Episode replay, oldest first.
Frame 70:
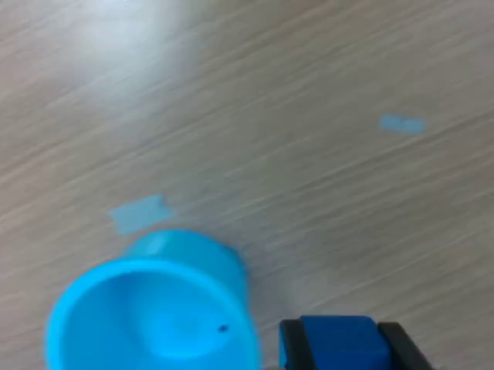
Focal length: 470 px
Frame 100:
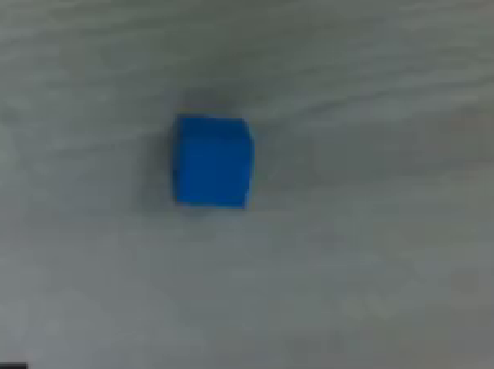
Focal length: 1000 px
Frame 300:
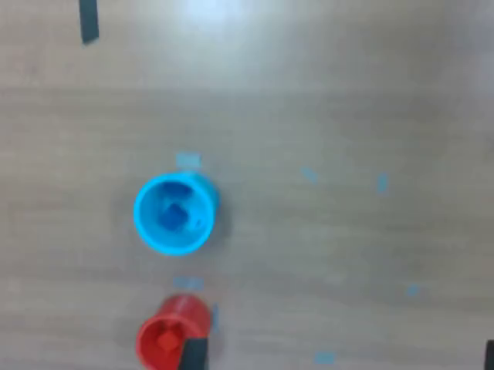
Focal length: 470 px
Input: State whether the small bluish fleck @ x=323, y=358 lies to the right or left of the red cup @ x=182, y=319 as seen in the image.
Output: right
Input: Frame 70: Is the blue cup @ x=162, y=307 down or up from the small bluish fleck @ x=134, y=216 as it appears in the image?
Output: down
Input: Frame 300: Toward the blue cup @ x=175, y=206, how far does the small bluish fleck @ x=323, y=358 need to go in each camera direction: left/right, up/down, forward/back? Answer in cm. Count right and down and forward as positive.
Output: -20.4, -21.9, -4.6
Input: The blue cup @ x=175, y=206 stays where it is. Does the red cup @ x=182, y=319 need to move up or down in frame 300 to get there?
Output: up
